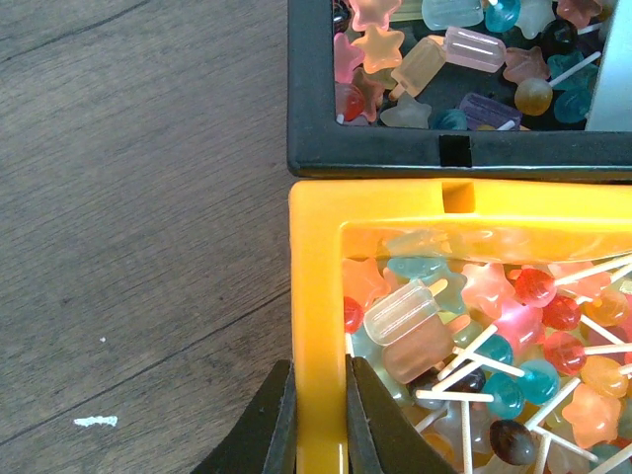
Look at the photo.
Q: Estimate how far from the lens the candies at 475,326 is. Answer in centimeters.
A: about 13.6 centimeters
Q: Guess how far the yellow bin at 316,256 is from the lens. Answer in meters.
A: about 0.077 meters
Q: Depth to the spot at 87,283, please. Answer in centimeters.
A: about 14.6 centimeters
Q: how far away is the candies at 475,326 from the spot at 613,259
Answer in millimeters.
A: about 57 millimeters
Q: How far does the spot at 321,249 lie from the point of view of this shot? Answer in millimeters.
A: about 77 millimeters
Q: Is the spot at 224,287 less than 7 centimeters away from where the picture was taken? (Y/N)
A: N
